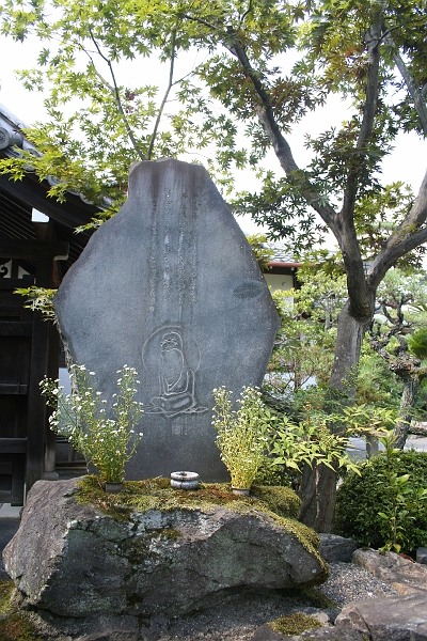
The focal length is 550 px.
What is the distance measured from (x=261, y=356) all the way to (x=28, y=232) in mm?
4634

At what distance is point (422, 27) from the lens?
6238 millimetres

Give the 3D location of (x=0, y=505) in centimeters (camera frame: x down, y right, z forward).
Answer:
(256, -295, 762)

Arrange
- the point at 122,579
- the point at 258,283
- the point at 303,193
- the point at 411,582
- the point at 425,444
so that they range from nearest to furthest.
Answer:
the point at 122,579, the point at 411,582, the point at 258,283, the point at 303,193, the point at 425,444

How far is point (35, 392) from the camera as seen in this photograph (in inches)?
262

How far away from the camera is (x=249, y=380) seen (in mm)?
4984

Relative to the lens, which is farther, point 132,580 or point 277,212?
point 277,212

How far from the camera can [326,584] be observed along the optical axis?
4273 millimetres

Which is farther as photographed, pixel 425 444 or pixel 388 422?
pixel 425 444

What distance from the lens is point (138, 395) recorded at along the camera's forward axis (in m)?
4.81

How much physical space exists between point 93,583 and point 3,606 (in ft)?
2.27

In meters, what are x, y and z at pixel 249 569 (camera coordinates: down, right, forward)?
(1.61, 0.23, 3.56)

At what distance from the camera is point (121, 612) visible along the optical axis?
11.0 feet

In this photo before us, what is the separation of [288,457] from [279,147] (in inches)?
170

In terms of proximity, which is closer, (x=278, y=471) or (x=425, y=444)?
(x=278, y=471)

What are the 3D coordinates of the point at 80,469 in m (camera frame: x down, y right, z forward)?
(2.75, -2.46, 10.16)

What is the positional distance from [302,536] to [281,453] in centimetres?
91

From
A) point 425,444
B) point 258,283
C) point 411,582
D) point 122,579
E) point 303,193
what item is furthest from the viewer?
point 425,444

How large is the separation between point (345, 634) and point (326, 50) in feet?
20.1

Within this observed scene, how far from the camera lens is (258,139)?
7914 millimetres

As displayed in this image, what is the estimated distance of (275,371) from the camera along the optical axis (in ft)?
36.0

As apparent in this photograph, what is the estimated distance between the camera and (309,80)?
23.6 ft

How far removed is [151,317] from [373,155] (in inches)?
123
